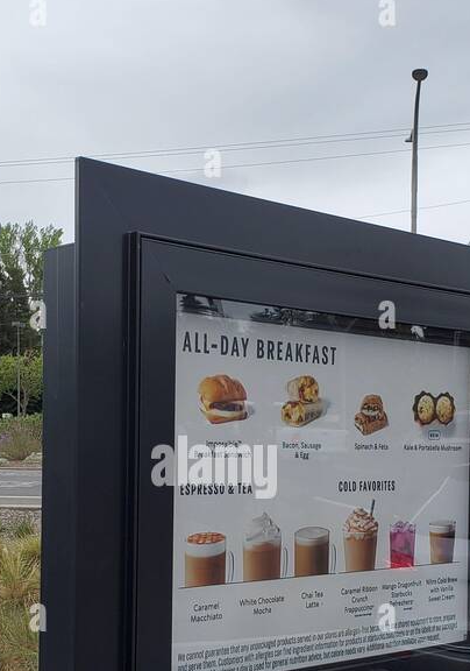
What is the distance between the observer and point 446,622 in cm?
232

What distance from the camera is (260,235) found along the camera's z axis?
1925 millimetres

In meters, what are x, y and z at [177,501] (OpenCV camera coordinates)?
(-0.09, 0.27, 1.75)

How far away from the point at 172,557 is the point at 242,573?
0.65 ft

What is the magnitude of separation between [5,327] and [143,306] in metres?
58.2

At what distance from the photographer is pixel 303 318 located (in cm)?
206

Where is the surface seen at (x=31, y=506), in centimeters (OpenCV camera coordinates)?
(-360, 300, 1878)

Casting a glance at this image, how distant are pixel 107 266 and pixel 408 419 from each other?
90cm

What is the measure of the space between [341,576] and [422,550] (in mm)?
302

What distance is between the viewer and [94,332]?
64.5 inches

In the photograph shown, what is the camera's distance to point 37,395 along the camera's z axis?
178 ft

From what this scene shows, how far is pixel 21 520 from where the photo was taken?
1479 cm

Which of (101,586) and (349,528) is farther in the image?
(349,528)

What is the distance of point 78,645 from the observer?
1550mm

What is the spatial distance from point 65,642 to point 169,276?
1.96 feet

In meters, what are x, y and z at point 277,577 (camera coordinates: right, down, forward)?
(0.08, 0.44, 1.93)

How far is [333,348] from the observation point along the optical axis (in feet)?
7.02

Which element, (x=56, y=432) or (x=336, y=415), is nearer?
(x=56, y=432)

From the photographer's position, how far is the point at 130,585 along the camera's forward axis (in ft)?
5.31

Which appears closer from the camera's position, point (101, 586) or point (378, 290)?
point (101, 586)

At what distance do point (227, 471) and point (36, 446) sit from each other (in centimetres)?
2808
